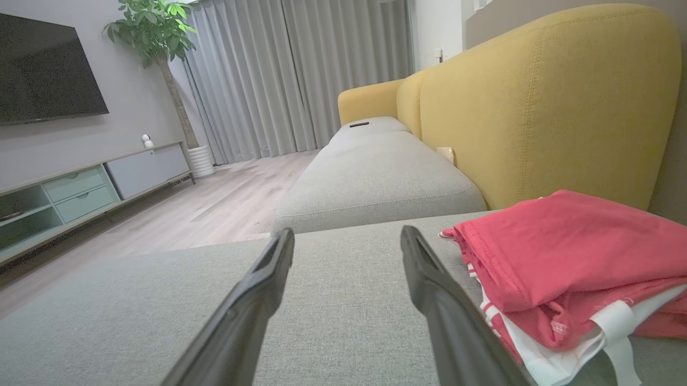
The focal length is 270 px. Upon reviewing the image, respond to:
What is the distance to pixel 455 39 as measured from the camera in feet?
5.49

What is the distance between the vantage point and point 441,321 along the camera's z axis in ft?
0.23

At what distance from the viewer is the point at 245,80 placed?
3.56 m

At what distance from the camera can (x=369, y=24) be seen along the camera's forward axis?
3204mm

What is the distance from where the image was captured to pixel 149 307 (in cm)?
33.3

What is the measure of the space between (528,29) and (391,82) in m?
2.38

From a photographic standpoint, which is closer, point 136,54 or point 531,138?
point 531,138

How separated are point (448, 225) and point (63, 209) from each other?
238.1cm

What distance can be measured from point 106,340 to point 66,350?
0.05 meters

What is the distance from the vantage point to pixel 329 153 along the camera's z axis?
122.6 cm

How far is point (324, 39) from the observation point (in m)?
3.29

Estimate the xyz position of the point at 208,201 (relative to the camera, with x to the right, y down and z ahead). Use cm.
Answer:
(-115.6, -10.5, 224.1)

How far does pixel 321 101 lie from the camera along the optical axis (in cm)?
360.2

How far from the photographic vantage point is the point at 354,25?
10.542 ft

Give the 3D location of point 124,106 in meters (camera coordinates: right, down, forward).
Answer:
(-2.217, -1.087, 2.583)

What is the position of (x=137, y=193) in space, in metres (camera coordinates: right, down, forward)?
(-1.788, -0.176, 2.240)

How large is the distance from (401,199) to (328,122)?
332.7 cm

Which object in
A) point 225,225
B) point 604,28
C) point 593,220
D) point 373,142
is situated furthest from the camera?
point 225,225

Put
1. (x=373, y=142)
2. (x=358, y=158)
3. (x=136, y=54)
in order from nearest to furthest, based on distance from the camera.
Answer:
1. (x=358, y=158)
2. (x=373, y=142)
3. (x=136, y=54)

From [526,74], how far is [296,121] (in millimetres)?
3557

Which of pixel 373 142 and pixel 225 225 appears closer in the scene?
pixel 373 142

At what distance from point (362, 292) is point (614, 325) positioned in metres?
0.20

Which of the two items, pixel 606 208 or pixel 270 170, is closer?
pixel 606 208
